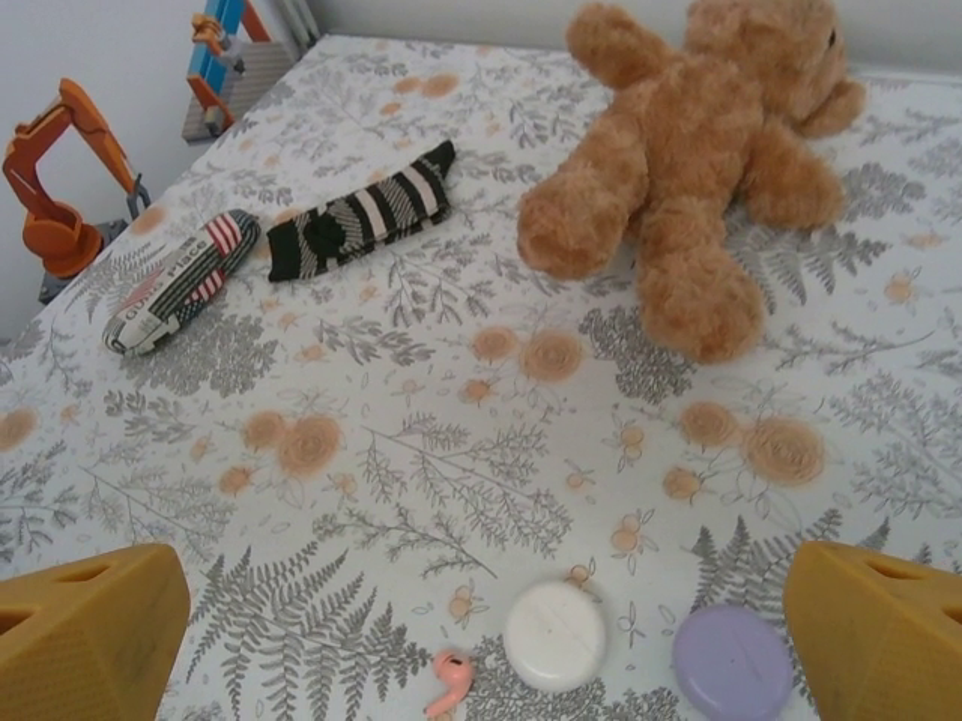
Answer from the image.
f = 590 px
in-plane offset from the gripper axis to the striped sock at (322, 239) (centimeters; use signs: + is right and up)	[-14, -6]
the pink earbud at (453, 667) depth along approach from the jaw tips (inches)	5
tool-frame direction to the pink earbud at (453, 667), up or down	down
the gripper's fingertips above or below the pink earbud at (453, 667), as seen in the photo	above
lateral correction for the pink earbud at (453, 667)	left
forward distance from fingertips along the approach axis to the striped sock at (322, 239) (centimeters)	42
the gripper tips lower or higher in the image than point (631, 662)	higher
